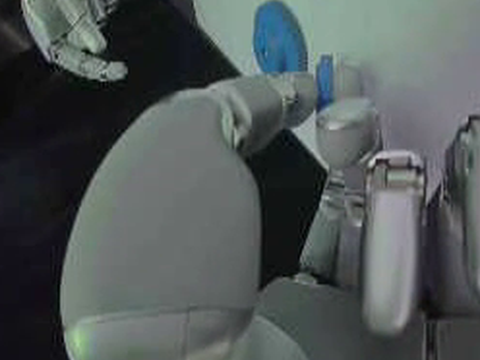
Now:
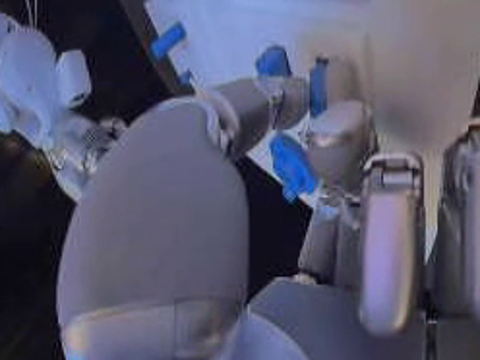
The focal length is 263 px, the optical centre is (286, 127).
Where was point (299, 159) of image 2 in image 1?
[288, 31]
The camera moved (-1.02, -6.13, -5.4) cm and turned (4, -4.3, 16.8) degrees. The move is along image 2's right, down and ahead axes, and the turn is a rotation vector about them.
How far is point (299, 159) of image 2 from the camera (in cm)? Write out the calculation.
In image 1: (288, 31)
Lens distortion: too large to triangulate
Estimated depth ≈ 22.6 cm
